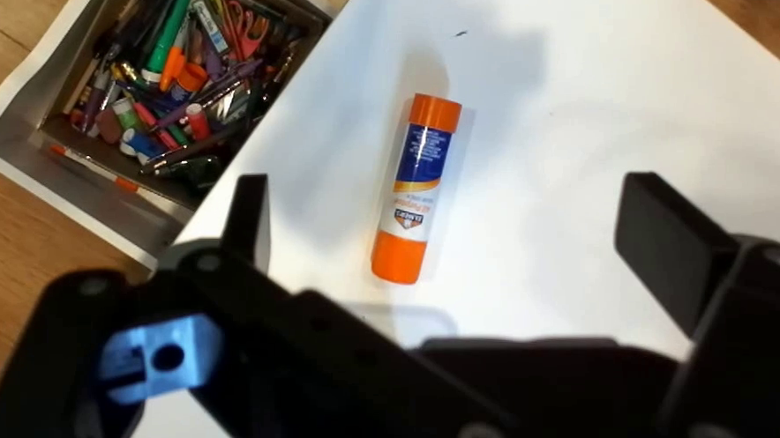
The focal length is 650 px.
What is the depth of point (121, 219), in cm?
69.8
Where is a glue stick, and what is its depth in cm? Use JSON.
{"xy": [412, 202], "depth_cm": 35.4}
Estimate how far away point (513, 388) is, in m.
0.087
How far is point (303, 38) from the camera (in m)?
0.713
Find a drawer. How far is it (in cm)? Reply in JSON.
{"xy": [138, 219], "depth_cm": 73.4}
